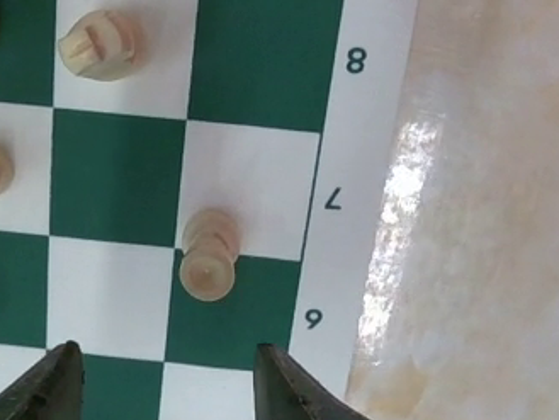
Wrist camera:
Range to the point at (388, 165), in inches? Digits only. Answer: 7.6
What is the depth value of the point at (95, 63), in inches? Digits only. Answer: 5.7
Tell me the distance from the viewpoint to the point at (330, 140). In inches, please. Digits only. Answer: 7.4
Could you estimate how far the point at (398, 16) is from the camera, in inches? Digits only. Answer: 7.2
